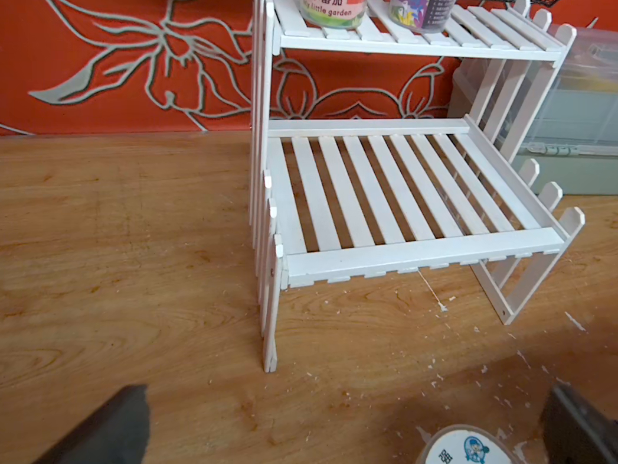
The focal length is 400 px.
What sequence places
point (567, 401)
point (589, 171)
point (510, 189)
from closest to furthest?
1. point (567, 401)
2. point (510, 189)
3. point (589, 171)

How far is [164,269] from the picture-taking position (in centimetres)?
48.3

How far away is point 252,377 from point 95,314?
0.175m

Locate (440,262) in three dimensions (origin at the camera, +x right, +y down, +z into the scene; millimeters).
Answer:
(115, 23, 342)

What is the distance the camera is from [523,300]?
443 mm

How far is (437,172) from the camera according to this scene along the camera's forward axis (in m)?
0.437

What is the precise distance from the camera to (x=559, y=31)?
356 mm

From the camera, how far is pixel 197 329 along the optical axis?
0.438m

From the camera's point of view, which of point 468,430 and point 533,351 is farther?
point 533,351

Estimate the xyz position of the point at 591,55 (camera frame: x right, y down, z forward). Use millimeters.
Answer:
(422, -245, 533)

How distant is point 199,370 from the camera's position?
1.353 ft

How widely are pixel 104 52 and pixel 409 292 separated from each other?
0.533m

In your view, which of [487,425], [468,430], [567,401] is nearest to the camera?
[567,401]

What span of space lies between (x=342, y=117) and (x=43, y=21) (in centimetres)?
46.9

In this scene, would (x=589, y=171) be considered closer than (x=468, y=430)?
No

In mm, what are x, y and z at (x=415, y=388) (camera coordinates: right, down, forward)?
(110, 145, 417)

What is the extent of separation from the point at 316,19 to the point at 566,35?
0.246m

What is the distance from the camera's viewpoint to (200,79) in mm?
632

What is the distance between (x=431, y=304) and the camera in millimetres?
482

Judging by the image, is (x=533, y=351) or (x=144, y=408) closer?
(x=144, y=408)

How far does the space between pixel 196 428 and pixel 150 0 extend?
50.3cm

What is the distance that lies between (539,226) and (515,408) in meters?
0.174

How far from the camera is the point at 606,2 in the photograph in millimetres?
672
